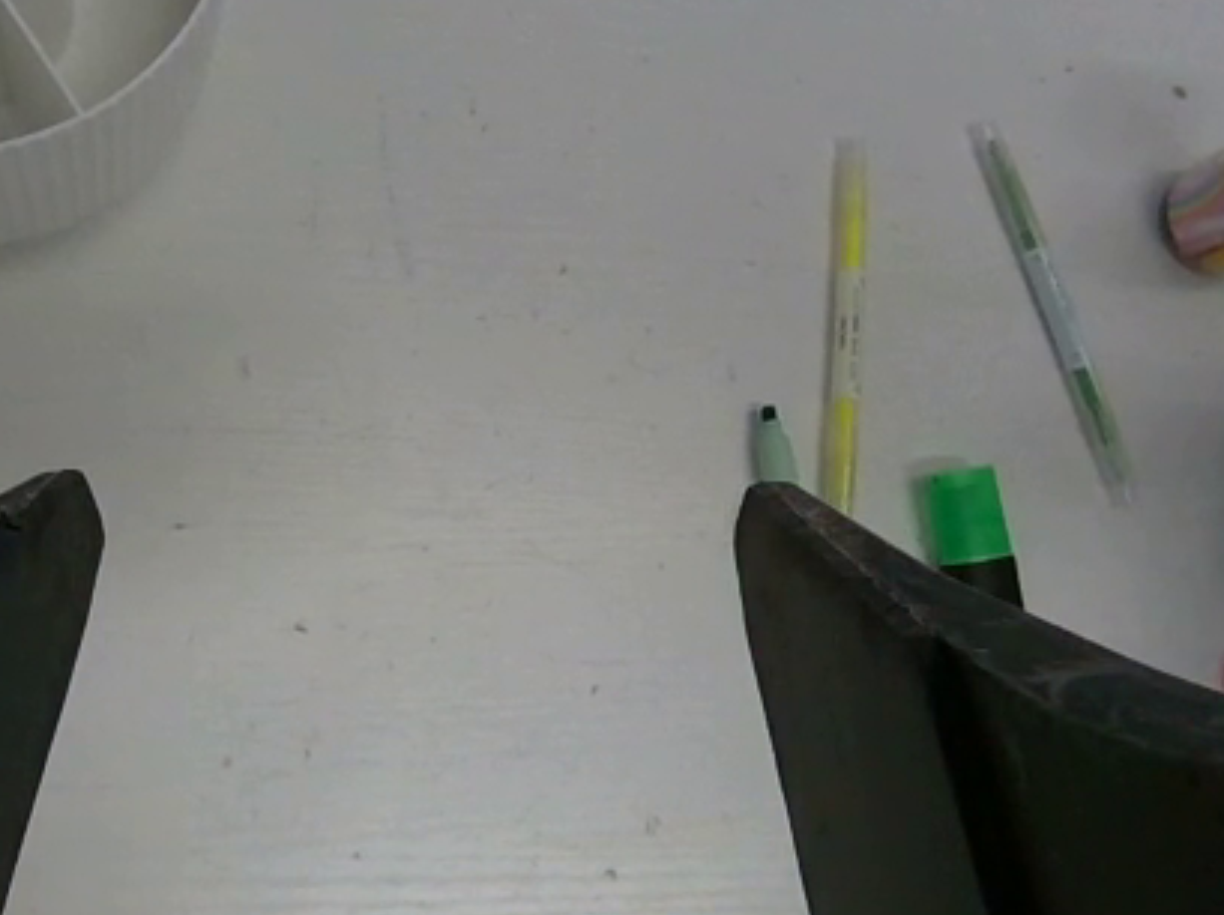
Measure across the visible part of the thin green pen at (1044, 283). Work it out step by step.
Physical size ~ 15.3 cm
Edges: (983, 124), (1128, 498)
Apparent size = sqrt((1128 - 983)**2 + (498 - 124)**2) = 401 px
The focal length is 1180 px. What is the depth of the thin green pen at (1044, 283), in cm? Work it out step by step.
Distance = focal length * physical size / apparent size = 1180 * 15.3 / 401 = 45.0 cm
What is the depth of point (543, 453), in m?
0.384
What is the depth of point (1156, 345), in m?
0.457
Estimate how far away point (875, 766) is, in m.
0.100
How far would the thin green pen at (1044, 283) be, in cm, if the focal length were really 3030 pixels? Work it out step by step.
Distance = focal length * physical size / apparent size = 3030 * 15.3 / 401 = 115.6 cm
